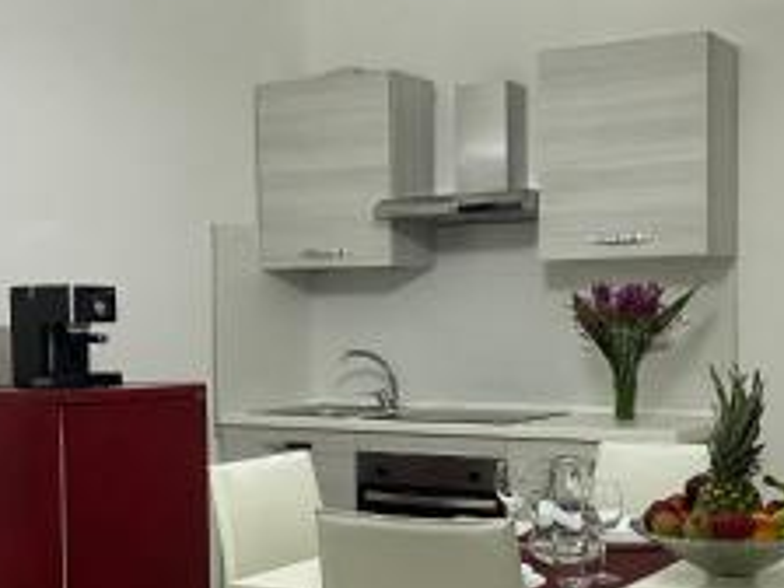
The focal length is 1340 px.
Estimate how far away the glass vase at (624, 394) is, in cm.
453.5
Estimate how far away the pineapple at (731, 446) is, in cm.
243.8
